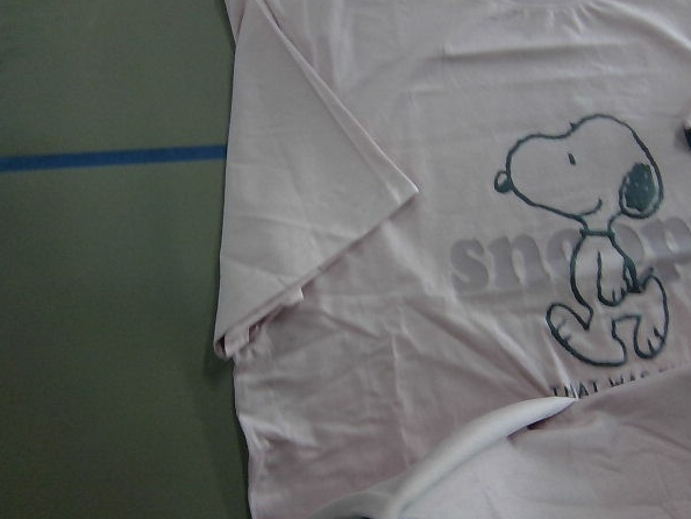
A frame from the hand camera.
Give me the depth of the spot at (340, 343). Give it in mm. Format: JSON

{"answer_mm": 348}

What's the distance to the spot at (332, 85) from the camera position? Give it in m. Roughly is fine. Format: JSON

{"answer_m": 0.38}

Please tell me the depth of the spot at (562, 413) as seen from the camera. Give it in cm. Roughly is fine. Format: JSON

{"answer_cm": 34}

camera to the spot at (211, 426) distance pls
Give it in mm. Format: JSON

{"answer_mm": 335}

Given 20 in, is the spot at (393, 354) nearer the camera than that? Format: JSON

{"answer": true}

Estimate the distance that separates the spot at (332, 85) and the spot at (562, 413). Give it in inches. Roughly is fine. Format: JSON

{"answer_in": 11}

